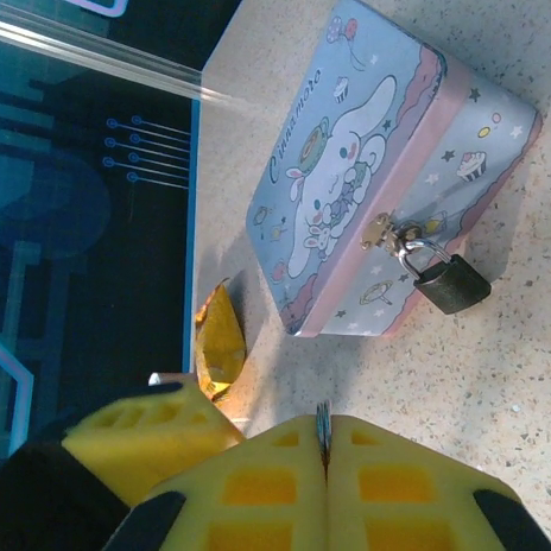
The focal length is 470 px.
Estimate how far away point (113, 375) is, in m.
0.70
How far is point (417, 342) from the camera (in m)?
0.29
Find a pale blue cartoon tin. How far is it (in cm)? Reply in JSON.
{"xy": [394, 130], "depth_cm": 21.9}
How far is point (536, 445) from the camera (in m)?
0.22
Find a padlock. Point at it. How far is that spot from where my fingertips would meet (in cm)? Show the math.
Where the fingertips would meet: at (328, 443), depth ≈ 9.3 cm
Padlock: at (453, 284), depth ≈ 24.7 cm
Ahead = object depth − fingertip depth = 24.7 − 9.3 = 15.4 cm
Right of the fingertips ≈ 6.9 cm
Down from the fingertips ≈ -2.7 cm
Straight-line distance = √(ahead² + right² + down²) = √(15.4² + 6.9² + (-2.7)²) = 17.1 cm
